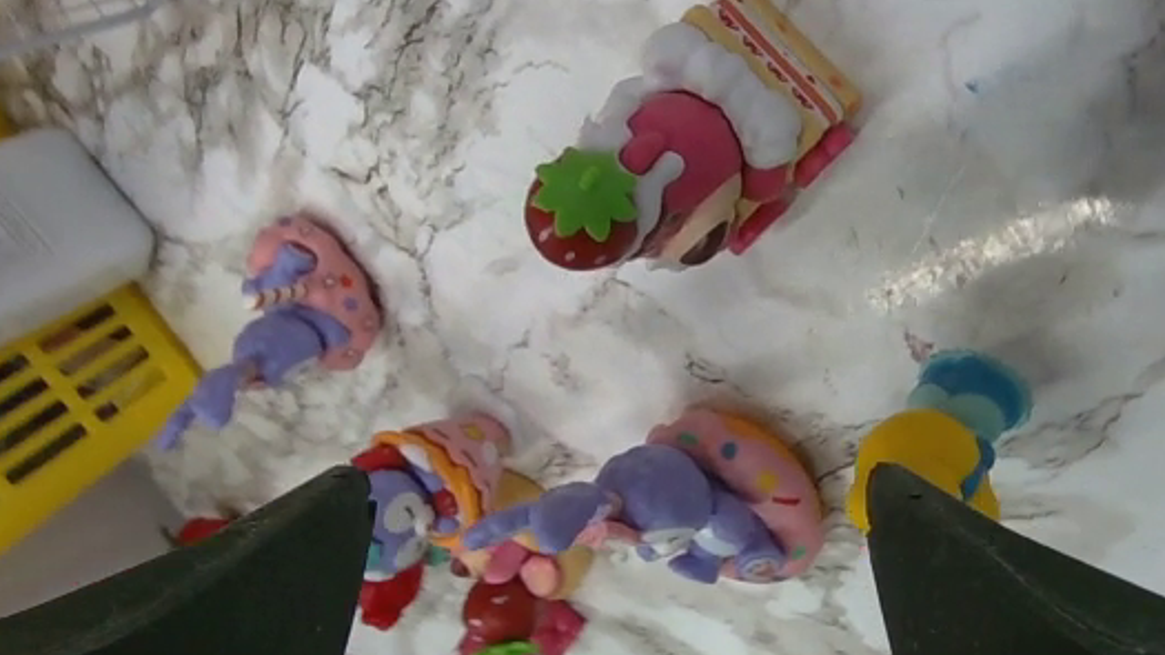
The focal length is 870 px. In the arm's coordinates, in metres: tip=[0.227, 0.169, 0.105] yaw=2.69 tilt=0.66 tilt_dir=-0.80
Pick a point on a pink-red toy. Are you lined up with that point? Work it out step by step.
Pink-red toy: at (702, 147)
Spot straight below the gripper: (853, 261)
Error right in the image: about -0.016 m
Error up in the image: about 0.040 m
Image right, in the arm's axes = (cos(yaw), sin(yaw)) = (cos(2.69), sin(2.69)) = (-0.900, 0.436)
Image up, in the arm's axes = (-sin(yaw), cos(yaw)) = (-0.436, -0.900)
Move = error right * image right + error up * image up = -0.016 * (-0.900, 0.436) + 0.040 * (-0.436, -0.900) = (-0.003, -0.043) m
Goal = tip + move = (0.227, 0.169) + (-0.003, -0.043) = (0.224, 0.126) m
Length of the move = sqrt((-0.003)^2 + (-0.043)^2) = 0.043 m
Lined up (within 0.02 m)? 0.043 >= 0.02, so no
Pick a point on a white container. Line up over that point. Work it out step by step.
White container: at (41, 236)
Spot straight below the gripper: (853, 261)
Error right in the image: about -0.372 m
Error up in the image: about -0.085 m (as if seen from straight overhead; perspective puts the point's pixel above the landing spot)
Image right, in the arm's axes = (cos(yaw), sin(yaw)) = (cos(2.69), sin(2.69)) = (-0.900, 0.436)
Image up, in the arm's axes = (-sin(yaw), cos(yaw)) = (-0.436, -0.900)
Move = error right * image right + error up * image up = -0.372 * (-0.900, 0.436) + (-0.085) * (-0.436, -0.900) = (0.372, -0.086) m
Goal = tip + move = (0.227, 0.169) + (0.372, -0.086) = (0.599, 0.083) m
Length of the move = sqrt(0.372^2 + (-0.086)^2) = 0.382 m
Lined up before the move (within 0.02 m)? 0.382 >= 0.02, so no
